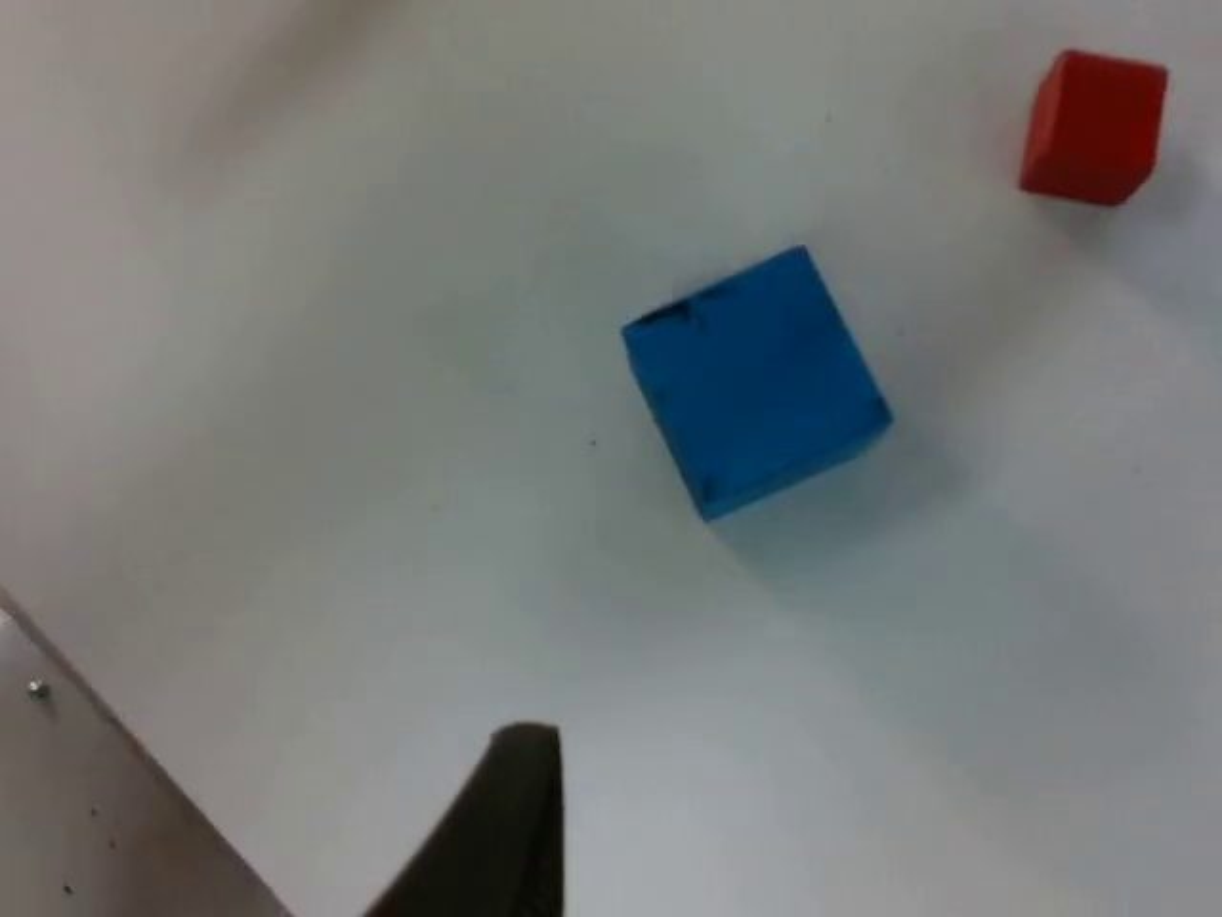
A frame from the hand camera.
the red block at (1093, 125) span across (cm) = 3.4
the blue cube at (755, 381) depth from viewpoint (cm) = 27.6
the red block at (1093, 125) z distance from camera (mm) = 301
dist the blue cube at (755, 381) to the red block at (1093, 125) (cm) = 11.5
